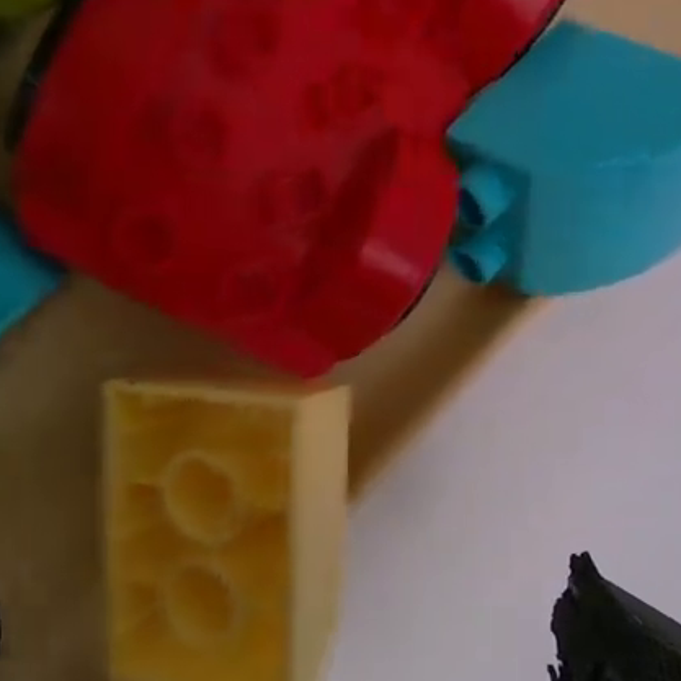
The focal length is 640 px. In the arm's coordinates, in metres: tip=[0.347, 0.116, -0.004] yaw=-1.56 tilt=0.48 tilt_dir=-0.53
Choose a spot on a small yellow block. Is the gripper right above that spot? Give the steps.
Small yellow block: pixel (209, 557)
Spot straight below the gripper: (273, 608)
Offset right in the picture ~ -0.010 m
Offset up in the picture ~ 0.009 m
Picture right, in the arm's axes = (cos(yaw), sin(yaw)) = (cos(-1.56), sin(-1.56)) = (0.011, -1.000)
Picture up, in the arm's axes = (-sin(yaw), cos(yaw)) = (1.000, 0.011)
Move = offset right * picture right + offset up * picture up = -0.010 * (0.011, -1.000) + 0.009 * (1.000, 0.011) = (0.009, 0.010) m
Goal = tip + move = (0.347, 0.116) + (0.009, 0.010) = (0.356, 0.126) m
Length of the move = sqrt(0.009**2 + 0.010**2) = 0.013 m
Lined up (within 0.02 m)? 0.013 < 0.02, so yes
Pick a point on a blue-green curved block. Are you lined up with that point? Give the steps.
Blue-green curved block: pixel (632, 160)
Spot straight below the gripper: (273, 608)
Offset right in the picture ~ 0.048 m
Offset up in the picture ~ 0.064 m
Picture right, in the arm's axes = (cos(yaw), sin(yaw)) = (cos(-1.56), sin(-1.56)) = (0.011, -1.000)
Picture up, in the arm's axes = (-sin(yaw), cos(yaw)) = (1.000, 0.011)
Move = offset right * picture right + offset up * picture up = 0.048 * (0.011, -1.000) + 0.064 * (1.000, 0.011) = (0.065, -0.047) m
Goal = tip + move = (0.347, 0.116) + (0.065, -0.047) = (0.412, 0.069) m
Length of the move = sqrt(0.065**2 + (-0.047)**2) = 0.080 m
Lined up (within 0.02 m)? 0.080 >= 0.02, so no
